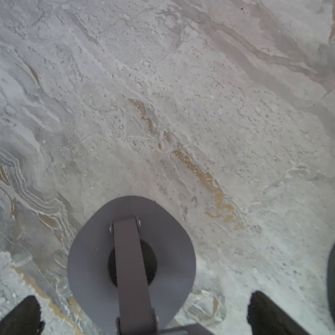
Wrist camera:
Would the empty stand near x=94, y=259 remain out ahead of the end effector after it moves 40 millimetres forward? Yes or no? yes
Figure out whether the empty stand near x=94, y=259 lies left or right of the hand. left
